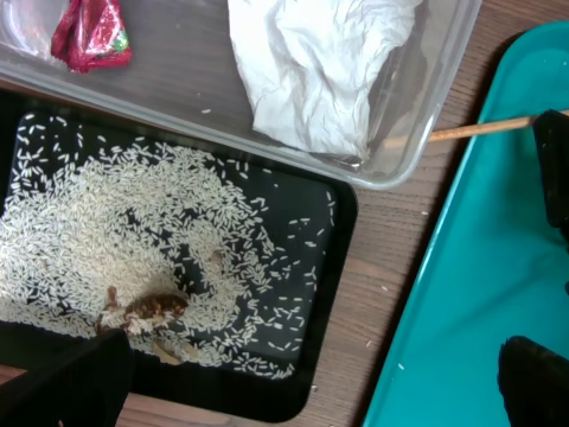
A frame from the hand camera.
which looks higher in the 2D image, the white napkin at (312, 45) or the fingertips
the white napkin at (312, 45)
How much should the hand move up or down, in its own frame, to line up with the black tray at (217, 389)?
down: 20 centimetres
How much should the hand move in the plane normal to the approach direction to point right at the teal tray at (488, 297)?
right: 14 centimetres, then down: 13 centimetres
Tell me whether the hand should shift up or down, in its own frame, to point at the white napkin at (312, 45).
up
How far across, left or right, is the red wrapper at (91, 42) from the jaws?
left: 15 centimetres
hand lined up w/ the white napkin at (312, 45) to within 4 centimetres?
no
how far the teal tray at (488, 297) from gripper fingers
26 centimetres
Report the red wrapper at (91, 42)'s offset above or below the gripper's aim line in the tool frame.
up: 6 centimetres
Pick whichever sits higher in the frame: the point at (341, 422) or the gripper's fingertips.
the gripper's fingertips
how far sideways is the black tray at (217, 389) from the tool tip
left: 8 centimetres
